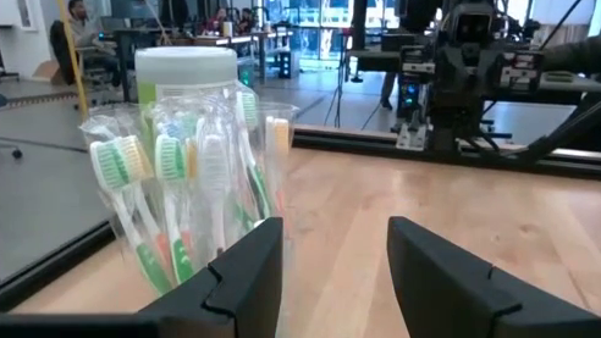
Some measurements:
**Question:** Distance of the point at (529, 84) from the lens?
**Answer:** About 0.52 m.

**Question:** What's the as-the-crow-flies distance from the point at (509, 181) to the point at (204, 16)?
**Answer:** About 4.77 m.

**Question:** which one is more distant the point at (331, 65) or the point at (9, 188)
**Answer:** The point at (331, 65).

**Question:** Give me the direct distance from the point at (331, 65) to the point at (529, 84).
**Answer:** About 4.75 m.

